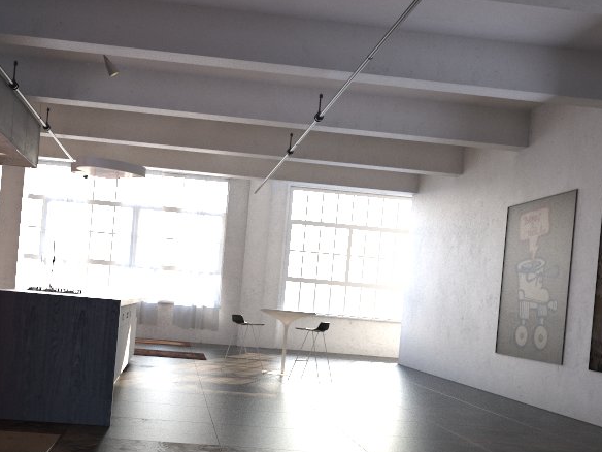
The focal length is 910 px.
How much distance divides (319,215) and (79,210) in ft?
17.9

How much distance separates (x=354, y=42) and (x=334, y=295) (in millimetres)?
12135

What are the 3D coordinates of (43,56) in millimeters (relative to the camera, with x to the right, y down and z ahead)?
(-3339, -2186, 11969)

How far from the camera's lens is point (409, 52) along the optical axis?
9.73 metres

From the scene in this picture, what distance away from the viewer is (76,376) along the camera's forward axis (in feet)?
22.2

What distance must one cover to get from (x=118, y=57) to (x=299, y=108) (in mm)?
2485

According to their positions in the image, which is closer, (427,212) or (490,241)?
(490,241)

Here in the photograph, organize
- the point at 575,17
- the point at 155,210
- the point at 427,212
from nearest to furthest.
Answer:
the point at 575,17, the point at 427,212, the point at 155,210

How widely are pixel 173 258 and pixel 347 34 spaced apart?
1181 cm

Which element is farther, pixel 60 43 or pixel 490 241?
pixel 490 241

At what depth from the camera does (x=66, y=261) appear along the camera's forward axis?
66.0ft

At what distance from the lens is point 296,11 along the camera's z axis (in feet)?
30.9

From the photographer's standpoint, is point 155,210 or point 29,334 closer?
point 29,334

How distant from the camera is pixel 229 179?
68.7 feet

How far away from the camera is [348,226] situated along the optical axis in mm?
21424

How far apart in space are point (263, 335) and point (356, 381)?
7.69 m

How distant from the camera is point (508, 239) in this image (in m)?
13.2

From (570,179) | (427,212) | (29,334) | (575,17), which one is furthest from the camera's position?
(427,212)

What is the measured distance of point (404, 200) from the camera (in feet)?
71.0

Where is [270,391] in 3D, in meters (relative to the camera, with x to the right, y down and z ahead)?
(-0.35, 1.93, 10.53)

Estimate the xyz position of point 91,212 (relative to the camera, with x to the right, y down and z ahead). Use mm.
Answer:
(-4713, -309, 20446)

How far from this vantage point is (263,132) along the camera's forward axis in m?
15.3

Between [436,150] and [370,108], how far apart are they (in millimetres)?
3384
